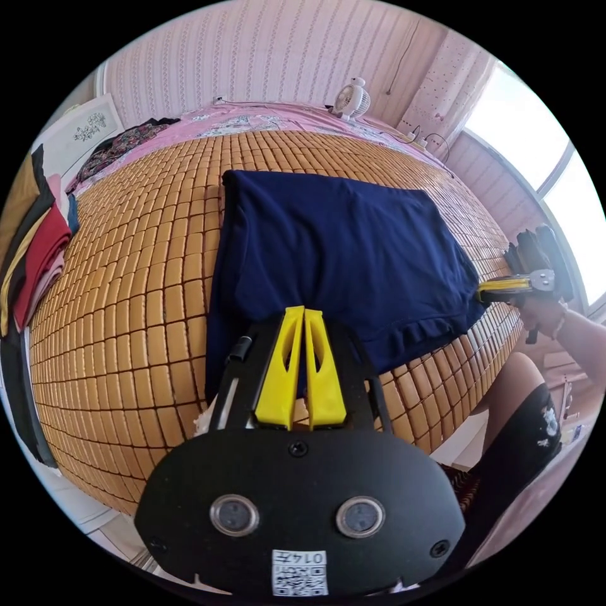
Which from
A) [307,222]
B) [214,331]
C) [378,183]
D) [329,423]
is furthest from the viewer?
[378,183]

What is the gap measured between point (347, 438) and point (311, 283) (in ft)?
0.700

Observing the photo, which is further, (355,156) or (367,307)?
(355,156)

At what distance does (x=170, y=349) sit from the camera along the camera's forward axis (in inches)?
7.14

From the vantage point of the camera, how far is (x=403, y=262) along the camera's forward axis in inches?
11.93

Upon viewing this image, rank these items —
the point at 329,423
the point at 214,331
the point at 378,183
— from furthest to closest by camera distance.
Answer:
the point at 378,183 > the point at 214,331 > the point at 329,423

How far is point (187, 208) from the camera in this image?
26.9 cm

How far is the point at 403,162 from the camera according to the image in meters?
0.601

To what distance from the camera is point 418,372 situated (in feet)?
0.759

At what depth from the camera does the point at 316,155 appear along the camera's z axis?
432 millimetres

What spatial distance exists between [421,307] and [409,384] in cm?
13.5

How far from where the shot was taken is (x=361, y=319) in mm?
241

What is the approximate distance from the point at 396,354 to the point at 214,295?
264 millimetres

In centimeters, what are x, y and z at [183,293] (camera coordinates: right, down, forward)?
(-16.6, -2.1, 21.0)

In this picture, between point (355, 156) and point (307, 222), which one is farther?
point (355, 156)

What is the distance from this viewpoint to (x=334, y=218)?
11.85 inches

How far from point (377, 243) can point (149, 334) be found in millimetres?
395

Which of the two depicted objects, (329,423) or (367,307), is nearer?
(329,423)

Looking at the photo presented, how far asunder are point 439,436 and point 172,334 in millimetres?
430

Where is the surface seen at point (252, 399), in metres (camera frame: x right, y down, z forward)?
(-0.021, 0.036, 0.065)

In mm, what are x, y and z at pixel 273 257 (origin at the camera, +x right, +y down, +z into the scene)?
(-46, -75, 248)

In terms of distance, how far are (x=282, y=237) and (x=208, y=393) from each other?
240mm

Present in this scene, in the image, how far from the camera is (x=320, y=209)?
302mm
